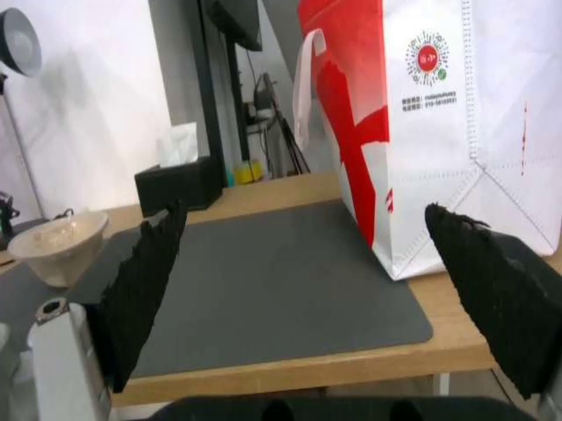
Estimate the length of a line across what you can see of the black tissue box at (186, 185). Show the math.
Actual span ~ 23.0 cm
Opposite edges: (138, 195), (221, 179)
Span in the image = sqrt((221 - 138)**2 + (195 - 179)**2) = 85 px
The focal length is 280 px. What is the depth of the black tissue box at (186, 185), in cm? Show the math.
Distance = focal length * actual span / span in the image = 280 * 23.0 / 85 = 75.8 cm
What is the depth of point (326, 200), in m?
0.653
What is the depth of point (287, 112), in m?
3.041
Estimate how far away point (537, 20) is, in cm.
29.8
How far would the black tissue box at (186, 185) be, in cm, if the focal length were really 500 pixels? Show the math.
Distance = focal length * actual span / span in the image = 500 * 23.0 / 85 = 135.3 cm
